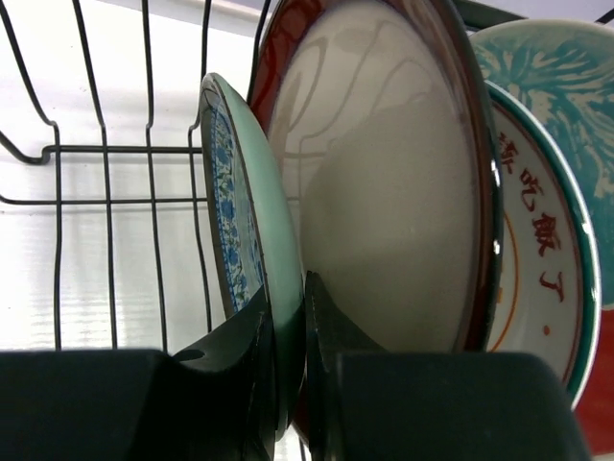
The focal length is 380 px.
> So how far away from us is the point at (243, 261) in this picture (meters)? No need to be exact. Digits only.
0.22
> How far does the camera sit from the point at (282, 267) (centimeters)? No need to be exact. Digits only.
11
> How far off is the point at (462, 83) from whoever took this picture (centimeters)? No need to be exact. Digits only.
9
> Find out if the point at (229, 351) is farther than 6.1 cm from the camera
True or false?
true
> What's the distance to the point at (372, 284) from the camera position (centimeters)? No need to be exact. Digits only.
13
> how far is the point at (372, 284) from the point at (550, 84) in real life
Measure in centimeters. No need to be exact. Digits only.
13
